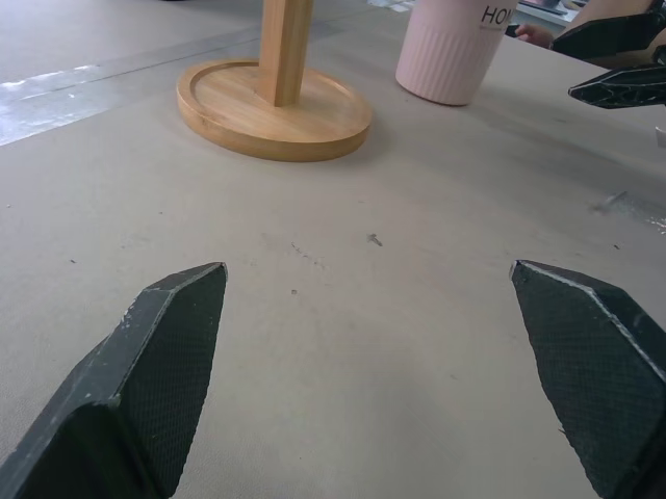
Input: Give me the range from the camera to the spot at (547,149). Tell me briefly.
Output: The scene depth at the spot at (547,149) is 13.0 inches.
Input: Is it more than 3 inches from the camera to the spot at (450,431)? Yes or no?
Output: yes
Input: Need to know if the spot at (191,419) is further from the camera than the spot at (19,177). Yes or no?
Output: no
